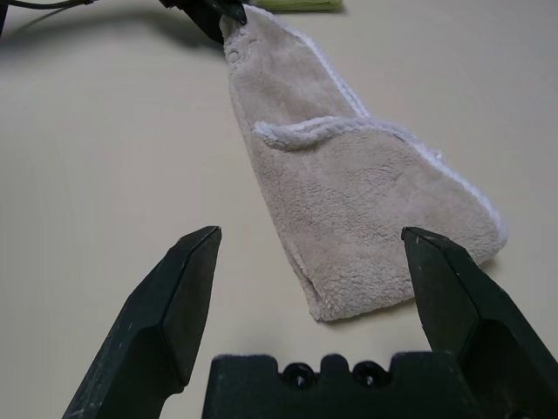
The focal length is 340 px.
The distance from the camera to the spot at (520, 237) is 257 mm.
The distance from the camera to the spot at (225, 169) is 258 mm.
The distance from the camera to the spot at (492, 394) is 75 mm.
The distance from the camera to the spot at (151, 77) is 320 mm.
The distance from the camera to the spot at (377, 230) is 223 mm.
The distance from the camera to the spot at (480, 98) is 381 mm.
